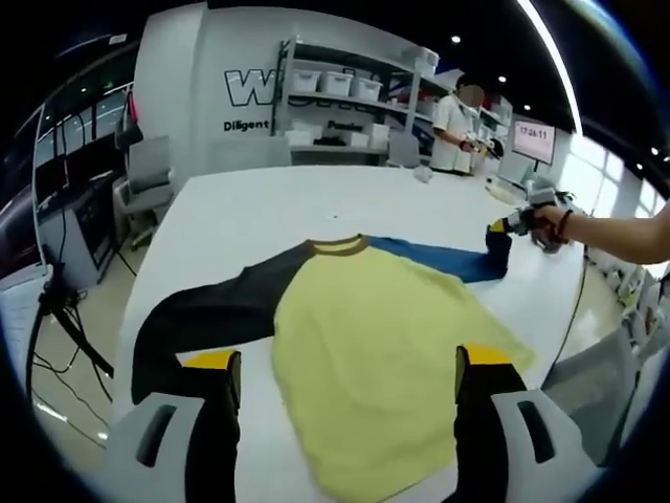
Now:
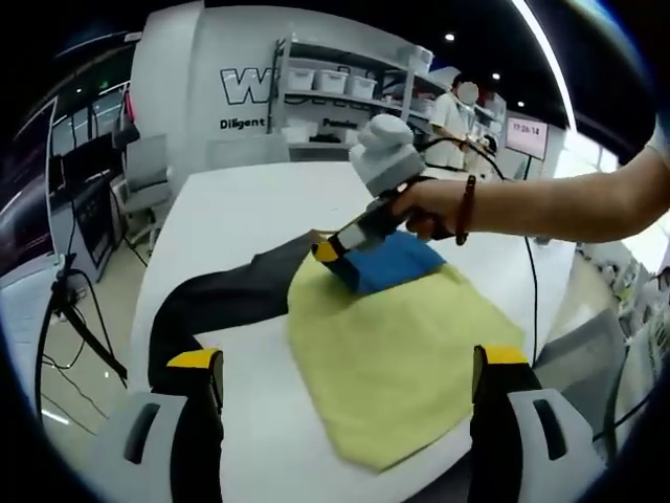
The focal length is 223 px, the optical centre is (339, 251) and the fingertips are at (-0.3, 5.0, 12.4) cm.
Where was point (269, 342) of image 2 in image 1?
[254, 364]
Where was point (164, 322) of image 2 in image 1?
[147, 338]
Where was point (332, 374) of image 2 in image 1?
[318, 402]
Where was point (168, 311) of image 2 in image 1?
[152, 327]
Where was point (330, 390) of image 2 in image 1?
[314, 421]
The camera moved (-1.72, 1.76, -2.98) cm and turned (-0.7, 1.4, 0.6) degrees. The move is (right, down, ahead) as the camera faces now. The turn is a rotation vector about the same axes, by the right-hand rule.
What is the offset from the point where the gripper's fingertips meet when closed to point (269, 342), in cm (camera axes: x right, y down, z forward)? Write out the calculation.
Match in image 1: (254, 364)
Lens distortion: too large to triangulate
Depth ≈ 26.0 cm
Right of the camera ≈ -9.1 cm
Down from the camera ≈ 11.7 cm
From the fingertips = (right, down, depth) - fingertips = (-9.1, 11.7, 26.0) - (-0.3, 5.0, 12.4) = (-8.8, 6.7, 13.6) cm
If I closed now, would that point be between the fingertips? no
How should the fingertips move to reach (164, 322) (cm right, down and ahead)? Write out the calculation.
Match in image 1: (147, 338)
Lens distortion: too large to triangulate
Depth ≈ 22.5 cm
Right of the camera ≈ -24.2 cm
Down from the camera ≈ 9.8 cm
From the fingertips = (right, down, depth) - fingertips = (-24.2, 9.8, 22.5) - (-0.3, 5.0, 12.4) = (-23.9, 4.8, 10.1) cm
If I closed now, would that point be between the fingertips? no
